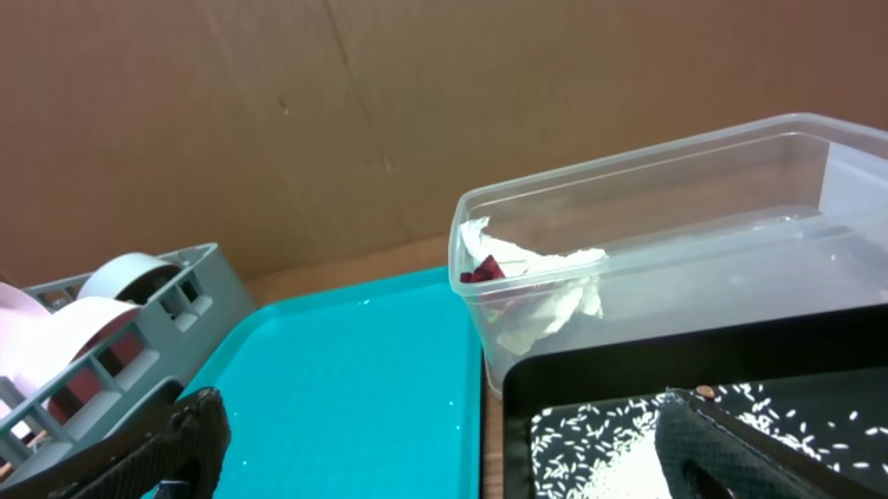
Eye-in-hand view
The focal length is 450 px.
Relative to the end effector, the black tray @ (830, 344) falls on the right.
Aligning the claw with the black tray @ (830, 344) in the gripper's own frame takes 9.2 in to the right and 3.7 in down.
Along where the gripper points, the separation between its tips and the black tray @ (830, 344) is 6.0 in.
